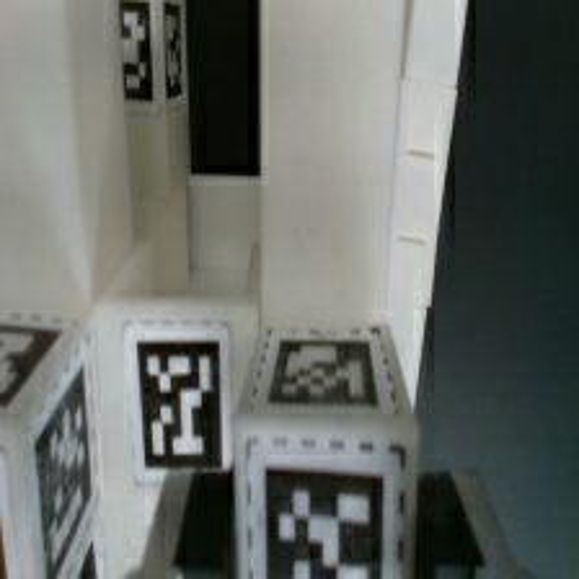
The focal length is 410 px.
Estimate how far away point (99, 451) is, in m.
0.108
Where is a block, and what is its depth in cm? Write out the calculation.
Position in the image: (326, 432)
Opposite edges: (236, 453), (414, 453)
Apparent span = 414 - 236 = 178 px
Actual span ~ 2.9 cm
Distance from the camera = focal length * actual span / apparent span = 410 * 2.9 / 178 = 6.7 cm
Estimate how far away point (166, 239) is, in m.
0.171
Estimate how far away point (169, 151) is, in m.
0.166
